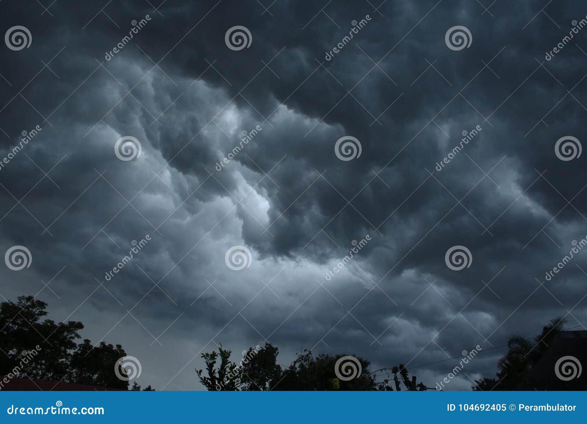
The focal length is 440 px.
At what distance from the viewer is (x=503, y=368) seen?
3189 centimetres

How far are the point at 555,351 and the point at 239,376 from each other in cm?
1815

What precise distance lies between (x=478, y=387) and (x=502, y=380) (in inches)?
195

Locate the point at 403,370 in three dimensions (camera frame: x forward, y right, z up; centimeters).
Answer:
(3347, 843, -1212)

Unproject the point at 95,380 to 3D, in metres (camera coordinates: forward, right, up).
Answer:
(37.22, -16.80, -14.35)

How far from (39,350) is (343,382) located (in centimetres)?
2480

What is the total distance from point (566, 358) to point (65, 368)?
35.4m

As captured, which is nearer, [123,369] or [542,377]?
[542,377]

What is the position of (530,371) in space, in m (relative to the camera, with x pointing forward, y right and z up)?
(27.20, 14.74, -9.90)

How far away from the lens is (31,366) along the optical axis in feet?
109

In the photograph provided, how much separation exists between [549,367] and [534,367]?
65.9 inches

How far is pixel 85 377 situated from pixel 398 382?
25.1 meters

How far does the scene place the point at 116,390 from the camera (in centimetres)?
1195

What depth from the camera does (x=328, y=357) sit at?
1099 inches

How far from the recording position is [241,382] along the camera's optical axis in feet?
71.7

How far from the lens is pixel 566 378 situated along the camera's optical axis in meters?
23.2

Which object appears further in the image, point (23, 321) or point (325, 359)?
point (23, 321)

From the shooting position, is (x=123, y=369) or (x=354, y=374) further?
(x=123, y=369)

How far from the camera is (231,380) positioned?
20594mm

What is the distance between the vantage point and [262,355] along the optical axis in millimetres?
30281

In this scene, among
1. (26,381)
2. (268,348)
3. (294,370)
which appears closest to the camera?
(26,381)

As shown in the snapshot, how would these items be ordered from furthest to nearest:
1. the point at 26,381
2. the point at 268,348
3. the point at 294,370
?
the point at 268,348
the point at 294,370
the point at 26,381

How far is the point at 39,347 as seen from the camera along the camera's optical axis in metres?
33.4
